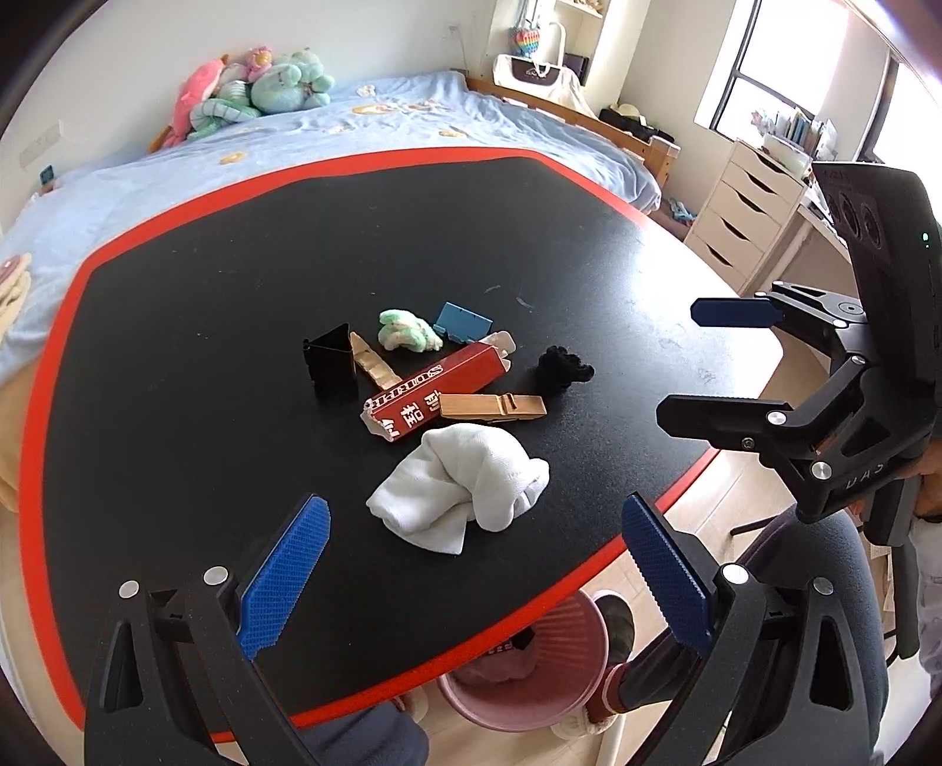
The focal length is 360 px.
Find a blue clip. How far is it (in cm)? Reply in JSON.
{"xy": [463, 321], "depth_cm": 21.6}
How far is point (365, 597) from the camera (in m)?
0.13
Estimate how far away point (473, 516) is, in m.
0.14
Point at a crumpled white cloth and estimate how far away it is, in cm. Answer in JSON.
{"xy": [464, 489], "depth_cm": 14.2}
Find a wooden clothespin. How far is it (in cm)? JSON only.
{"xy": [491, 406], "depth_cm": 18.4}
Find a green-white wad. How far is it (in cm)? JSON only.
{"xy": [407, 332], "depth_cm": 19.5}
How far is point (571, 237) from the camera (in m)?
0.33
